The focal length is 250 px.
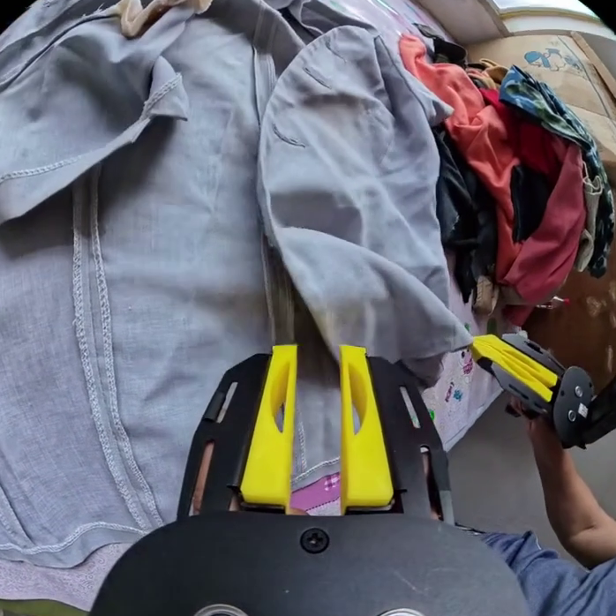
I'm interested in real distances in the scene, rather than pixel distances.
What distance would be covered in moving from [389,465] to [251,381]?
0.060 metres

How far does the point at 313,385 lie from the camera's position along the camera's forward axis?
0.194 meters

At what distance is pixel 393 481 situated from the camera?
57 millimetres

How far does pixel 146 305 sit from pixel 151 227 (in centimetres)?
5.0

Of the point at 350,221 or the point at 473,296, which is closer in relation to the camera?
the point at 350,221

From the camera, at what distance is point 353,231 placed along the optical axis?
0.217 meters

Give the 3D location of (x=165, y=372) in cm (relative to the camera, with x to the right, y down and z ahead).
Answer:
(-9.1, 3.8, 13.8)

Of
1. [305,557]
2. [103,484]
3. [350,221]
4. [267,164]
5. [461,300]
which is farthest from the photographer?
[461,300]

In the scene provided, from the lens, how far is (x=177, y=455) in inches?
5.27

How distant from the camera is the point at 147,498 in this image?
4.60 inches

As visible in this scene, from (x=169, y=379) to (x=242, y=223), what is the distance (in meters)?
0.117

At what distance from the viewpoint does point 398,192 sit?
0.825 ft

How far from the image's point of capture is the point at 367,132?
0.241m

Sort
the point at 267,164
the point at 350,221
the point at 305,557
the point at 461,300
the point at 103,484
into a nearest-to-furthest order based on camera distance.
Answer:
the point at 305,557
the point at 103,484
the point at 267,164
the point at 350,221
the point at 461,300

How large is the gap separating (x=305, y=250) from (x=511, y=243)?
1.603 feet

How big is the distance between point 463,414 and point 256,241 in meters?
0.536

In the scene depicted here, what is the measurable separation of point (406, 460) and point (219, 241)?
16.3cm

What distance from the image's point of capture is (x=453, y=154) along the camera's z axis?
1.177ft

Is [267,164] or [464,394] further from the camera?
[464,394]

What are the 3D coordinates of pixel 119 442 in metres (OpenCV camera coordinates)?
(-0.123, 0.080, 0.115)

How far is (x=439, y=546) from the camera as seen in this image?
0.034 metres

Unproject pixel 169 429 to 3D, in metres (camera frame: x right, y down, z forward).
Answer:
(-0.092, 0.076, 0.134)

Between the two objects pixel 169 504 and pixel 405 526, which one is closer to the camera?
pixel 405 526
